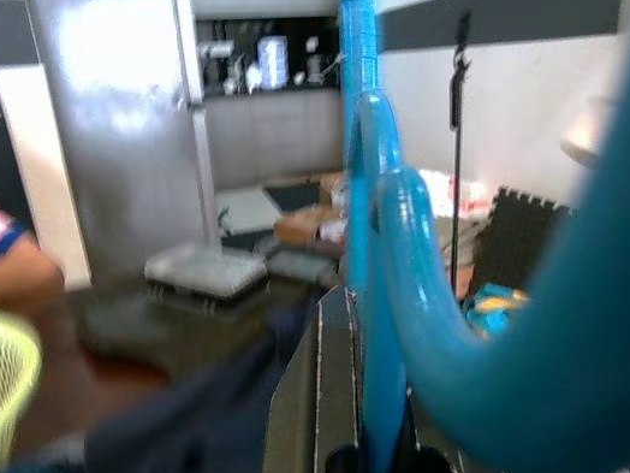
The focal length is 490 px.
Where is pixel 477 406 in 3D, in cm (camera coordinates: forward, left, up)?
(6.1, -2.0, -2.1)

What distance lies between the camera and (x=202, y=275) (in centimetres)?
60.1

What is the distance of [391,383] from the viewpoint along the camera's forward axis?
2.71 inches

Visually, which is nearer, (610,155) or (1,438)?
(610,155)

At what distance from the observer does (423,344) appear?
0.069m

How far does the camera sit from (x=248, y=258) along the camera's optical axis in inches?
25.08

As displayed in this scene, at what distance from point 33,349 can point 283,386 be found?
38.4cm

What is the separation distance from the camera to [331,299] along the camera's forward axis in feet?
0.306

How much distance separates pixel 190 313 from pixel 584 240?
1.758ft

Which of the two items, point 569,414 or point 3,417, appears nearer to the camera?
point 569,414

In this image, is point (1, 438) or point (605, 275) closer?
point (605, 275)

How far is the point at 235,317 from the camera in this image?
54.2 cm

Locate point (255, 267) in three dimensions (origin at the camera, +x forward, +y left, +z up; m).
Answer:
(0.610, 0.073, -0.038)

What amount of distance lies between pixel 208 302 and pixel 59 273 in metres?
0.365

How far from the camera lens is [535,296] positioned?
5.9cm

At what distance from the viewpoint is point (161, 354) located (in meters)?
0.485

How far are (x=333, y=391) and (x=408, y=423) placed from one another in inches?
0.47
